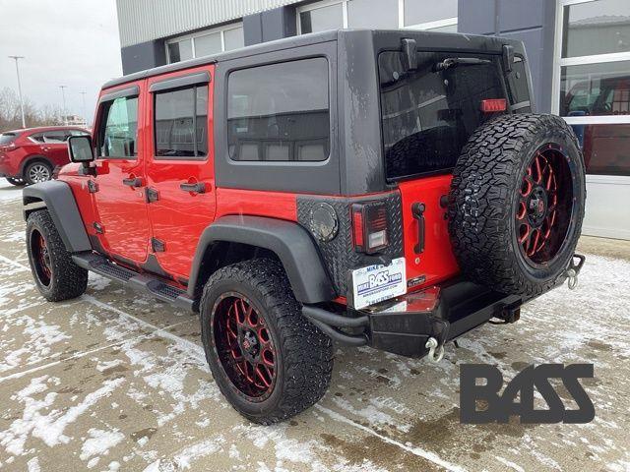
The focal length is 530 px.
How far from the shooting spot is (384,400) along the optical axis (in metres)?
2.93

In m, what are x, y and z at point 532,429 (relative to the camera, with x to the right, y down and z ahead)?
(1.07, 0.95, 2.60)

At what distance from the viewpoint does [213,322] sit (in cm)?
287

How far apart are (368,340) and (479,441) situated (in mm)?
780

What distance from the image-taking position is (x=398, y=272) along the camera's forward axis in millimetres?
2406

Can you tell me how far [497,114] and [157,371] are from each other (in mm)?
2575

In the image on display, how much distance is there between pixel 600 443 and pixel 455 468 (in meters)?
0.72

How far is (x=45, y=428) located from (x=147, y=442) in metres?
0.61

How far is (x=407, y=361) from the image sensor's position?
338cm

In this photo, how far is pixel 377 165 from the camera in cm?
229

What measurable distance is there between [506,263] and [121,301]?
3606 mm

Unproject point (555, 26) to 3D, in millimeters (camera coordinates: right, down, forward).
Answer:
(2971, -2595, 6539)

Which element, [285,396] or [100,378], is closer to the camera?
[285,396]

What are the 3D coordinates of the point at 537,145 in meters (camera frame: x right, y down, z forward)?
(1.03, -0.42, 2.44)

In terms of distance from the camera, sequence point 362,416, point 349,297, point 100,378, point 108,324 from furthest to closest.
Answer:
1. point 108,324
2. point 100,378
3. point 362,416
4. point 349,297

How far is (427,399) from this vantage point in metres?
2.92

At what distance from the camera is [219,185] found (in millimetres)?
2912

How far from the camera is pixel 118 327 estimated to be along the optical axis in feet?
13.6

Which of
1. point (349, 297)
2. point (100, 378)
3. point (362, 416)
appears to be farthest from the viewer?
point (100, 378)

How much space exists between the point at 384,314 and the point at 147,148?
205 cm

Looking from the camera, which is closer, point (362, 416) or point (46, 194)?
point (362, 416)

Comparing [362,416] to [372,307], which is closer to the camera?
[372,307]

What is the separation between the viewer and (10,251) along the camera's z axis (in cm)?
707
